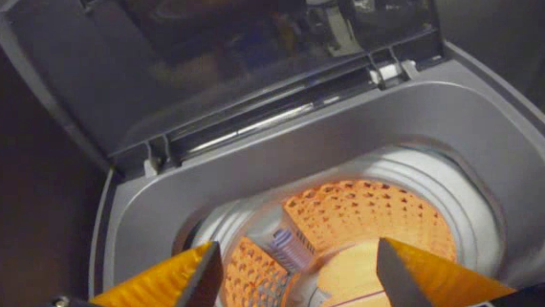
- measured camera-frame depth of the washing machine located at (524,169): 16.5 cm
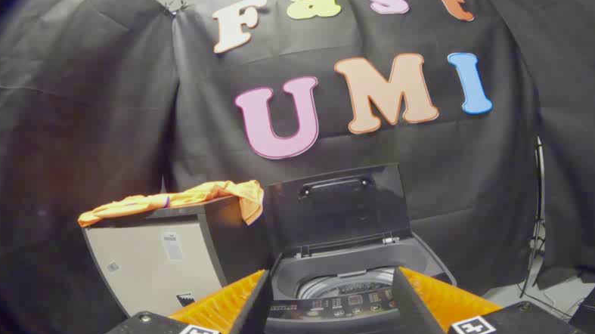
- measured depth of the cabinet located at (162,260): 36.7 cm
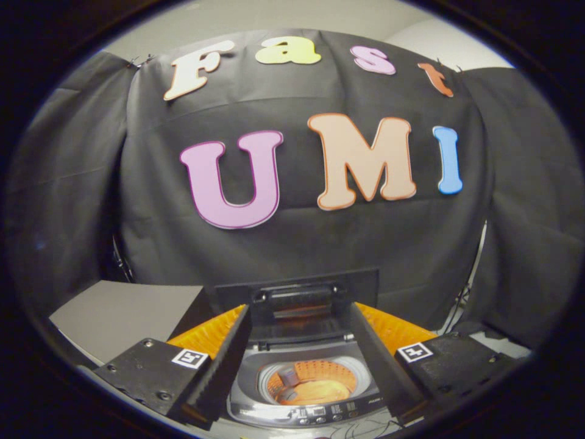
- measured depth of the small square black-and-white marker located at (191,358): 5.7 cm
